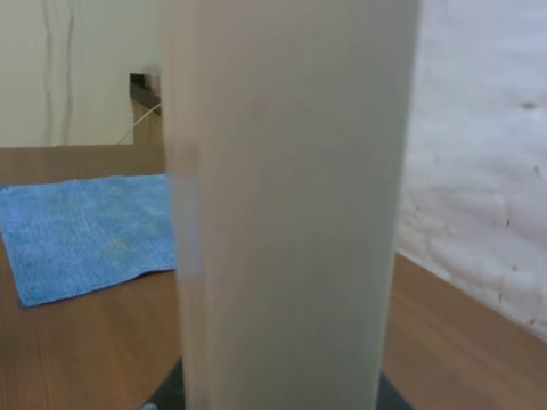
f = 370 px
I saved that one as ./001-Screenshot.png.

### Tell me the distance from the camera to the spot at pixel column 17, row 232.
0.457 metres.

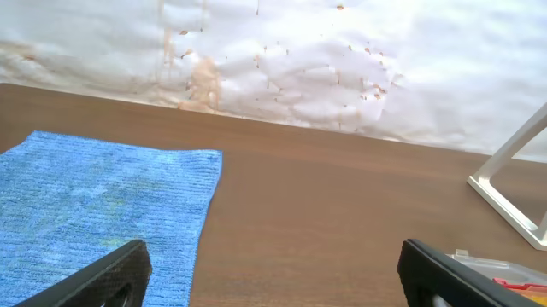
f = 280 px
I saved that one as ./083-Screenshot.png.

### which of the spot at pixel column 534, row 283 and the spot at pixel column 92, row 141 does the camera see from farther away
The spot at pixel column 92, row 141.

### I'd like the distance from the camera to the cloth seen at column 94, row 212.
0.317 metres.

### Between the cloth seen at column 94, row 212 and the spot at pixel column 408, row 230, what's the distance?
0.398 metres.

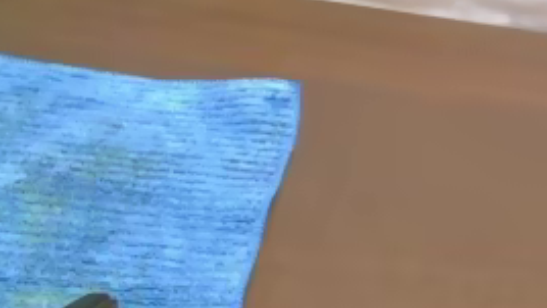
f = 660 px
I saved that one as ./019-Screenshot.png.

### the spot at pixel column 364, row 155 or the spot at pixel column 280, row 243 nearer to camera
The spot at pixel column 280, row 243.

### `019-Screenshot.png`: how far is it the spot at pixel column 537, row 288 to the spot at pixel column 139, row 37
0.343 metres.

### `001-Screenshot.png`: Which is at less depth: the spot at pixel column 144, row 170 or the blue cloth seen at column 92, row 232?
The blue cloth seen at column 92, row 232.

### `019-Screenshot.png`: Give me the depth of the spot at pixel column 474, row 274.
0.338 metres.

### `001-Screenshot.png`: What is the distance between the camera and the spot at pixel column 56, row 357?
0.308 metres.

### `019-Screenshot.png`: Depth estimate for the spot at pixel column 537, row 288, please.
0.331 metres.

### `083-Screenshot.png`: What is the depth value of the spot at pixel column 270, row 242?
0.323 metres.

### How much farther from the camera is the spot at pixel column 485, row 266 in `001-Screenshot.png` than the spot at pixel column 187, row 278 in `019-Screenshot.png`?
0.157 metres.

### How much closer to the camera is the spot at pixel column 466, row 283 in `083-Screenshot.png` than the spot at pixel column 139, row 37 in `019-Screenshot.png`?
0.461 metres.

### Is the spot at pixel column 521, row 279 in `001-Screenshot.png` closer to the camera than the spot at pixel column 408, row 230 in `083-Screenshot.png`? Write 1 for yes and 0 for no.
0

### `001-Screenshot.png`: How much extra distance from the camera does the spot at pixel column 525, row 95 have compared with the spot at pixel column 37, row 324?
0.104 metres.

